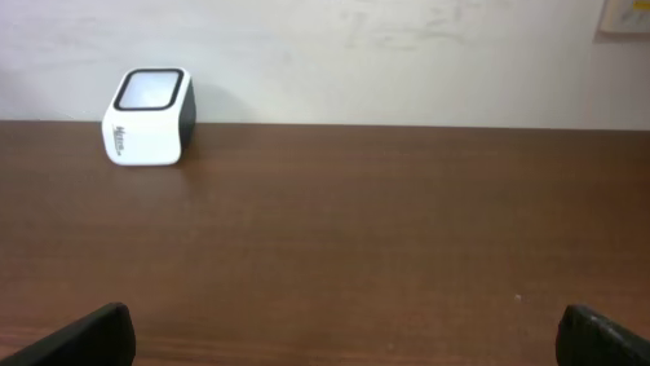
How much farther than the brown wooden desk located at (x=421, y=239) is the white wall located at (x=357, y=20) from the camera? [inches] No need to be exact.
6

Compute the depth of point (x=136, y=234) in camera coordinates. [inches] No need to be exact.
16

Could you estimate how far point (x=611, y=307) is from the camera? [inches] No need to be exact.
12

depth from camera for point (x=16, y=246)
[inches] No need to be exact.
15

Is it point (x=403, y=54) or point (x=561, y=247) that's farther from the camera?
point (x=403, y=54)

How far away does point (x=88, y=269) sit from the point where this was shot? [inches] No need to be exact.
14

